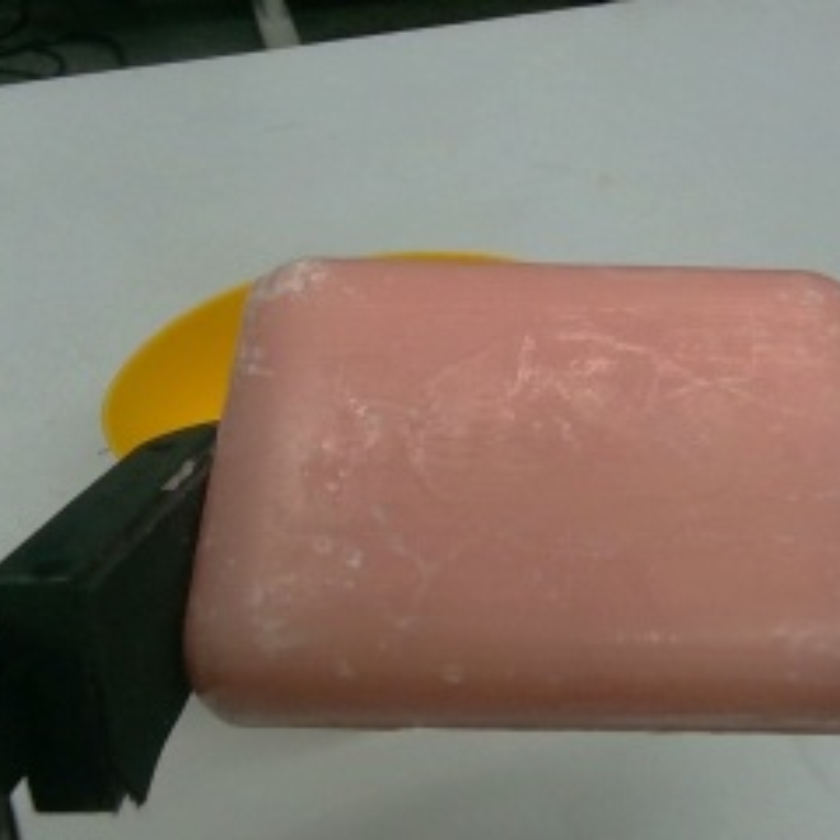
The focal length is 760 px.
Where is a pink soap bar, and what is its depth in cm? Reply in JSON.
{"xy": [568, 523], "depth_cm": 7.3}
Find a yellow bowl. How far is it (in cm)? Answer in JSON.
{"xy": [169, 383], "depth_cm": 18.0}
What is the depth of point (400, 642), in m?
0.068
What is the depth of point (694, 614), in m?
0.069
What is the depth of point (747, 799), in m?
0.181
